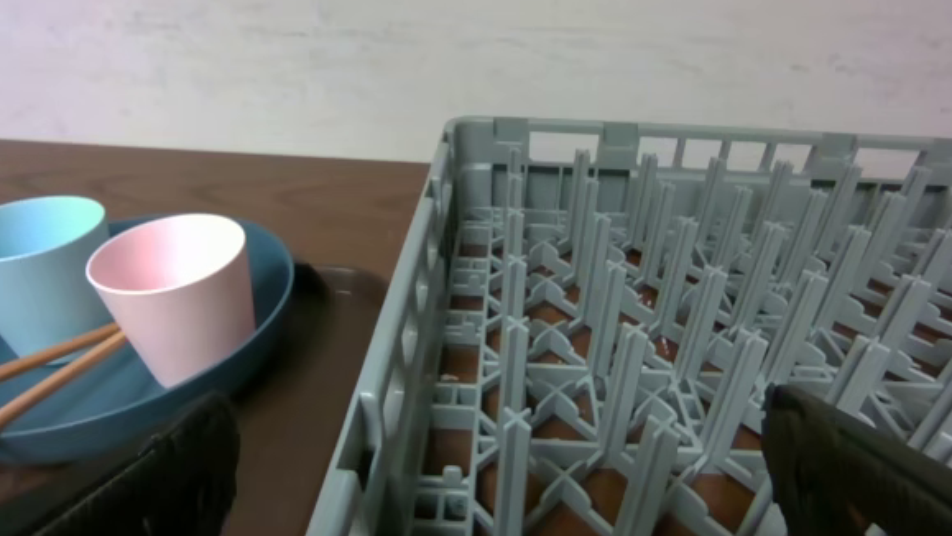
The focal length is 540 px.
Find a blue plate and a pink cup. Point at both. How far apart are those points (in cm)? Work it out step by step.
Blue plate: pixel (115, 392), depth ≈ 30.6 cm
Pink cup: pixel (191, 285), depth ≈ 25.7 cm
Difference in the image plane ≈ 9.8 cm
Depth difference = 30.6 - 25.7 = 4.9 cm
Distance = √(difference in the image plane² + depth difference²) = √(9.8² + 4.9²) = 11.0 cm
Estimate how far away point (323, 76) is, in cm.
57.1
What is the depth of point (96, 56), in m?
0.58
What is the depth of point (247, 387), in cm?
31.8
